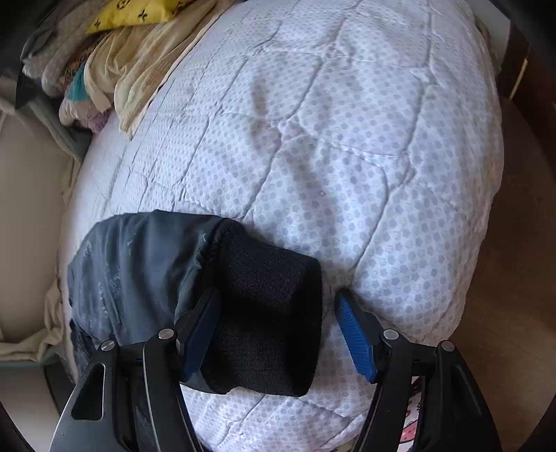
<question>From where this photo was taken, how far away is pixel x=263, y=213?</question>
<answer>It's roughly 15cm from the lens.</answer>
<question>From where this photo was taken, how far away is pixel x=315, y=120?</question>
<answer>It's roughly 14cm from the lens.</answer>
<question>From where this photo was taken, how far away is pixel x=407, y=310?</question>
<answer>It's roughly 10cm from the lens.</answer>
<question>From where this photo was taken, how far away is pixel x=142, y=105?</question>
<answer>It's roughly 27cm from the lens.</answer>
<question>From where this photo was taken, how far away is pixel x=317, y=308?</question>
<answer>It's roughly 12cm from the lens.</answer>
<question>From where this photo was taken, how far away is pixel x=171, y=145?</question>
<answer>It's roughly 21cm from the lens.</answer>
